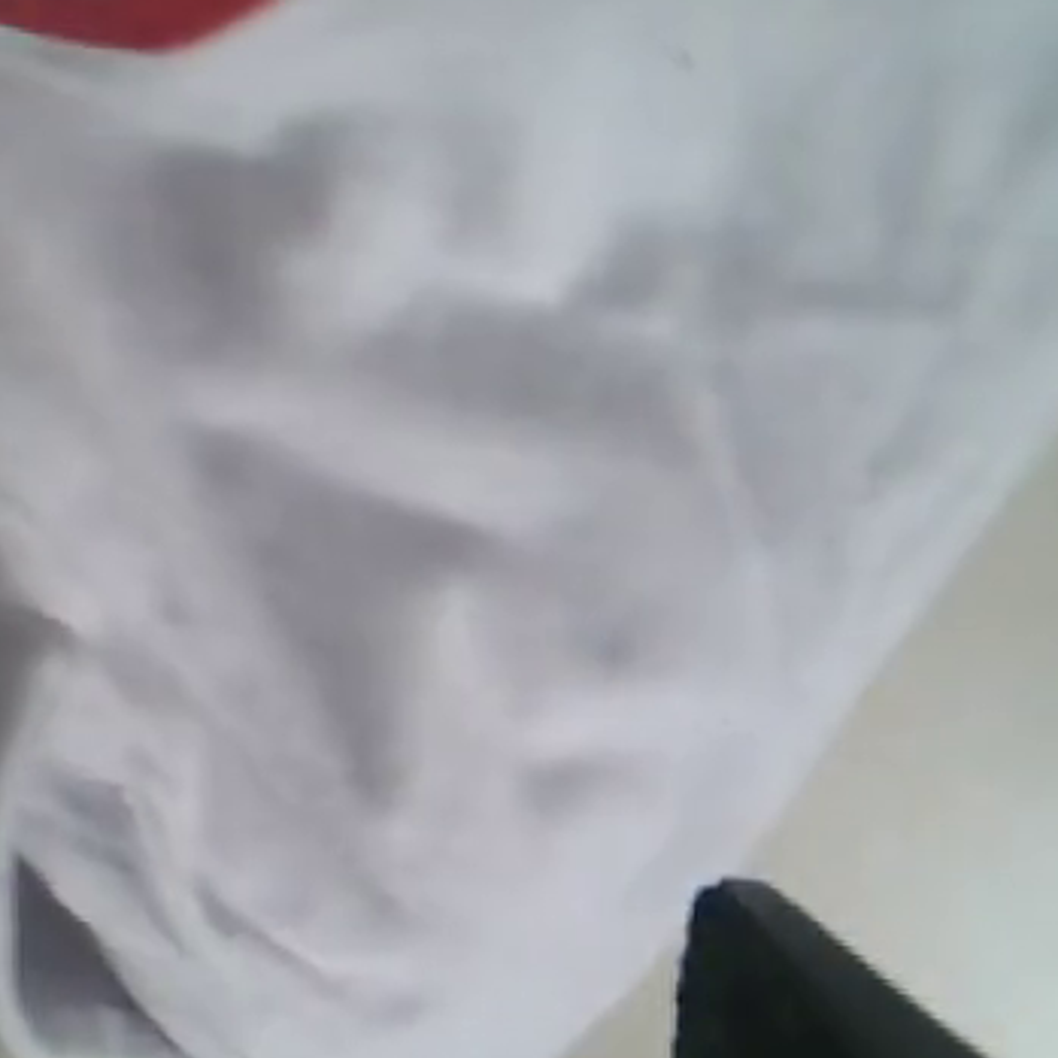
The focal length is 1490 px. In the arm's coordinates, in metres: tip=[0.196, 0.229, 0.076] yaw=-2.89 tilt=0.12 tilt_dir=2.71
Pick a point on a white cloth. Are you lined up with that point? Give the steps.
White cloth: pixel (322, 644)
Where the gripper would land: (262, 559)
Offset right in the image ≈ 0.008 m
Offset up in the image ≈ -0.012 m
Image right, in the arm's axes = (cos(yaw), sin(yaw)) = (cos(-2.89), sin(-2.89)) = (-0.969, -0.249)
Image up, in the arm's axes = (-sin(yaw), cos(yaw)) = (0.249, -0.969)
Move = offset right × image right + offset up × image up = 0.008 × (-0.969, -0.249) + (-0.012) × (0.249, -0.969) = (-0.011, 0.010) m
Goal = tip + move = (0.196, 0.229) + (-0.011, 0.010) = (0.185, 0.239) m
Length of the move = √((-0.011)² + 0.010²) = 0.015 m
Lined up (within 0.02 m)? 0.015 < 0.02, so yes
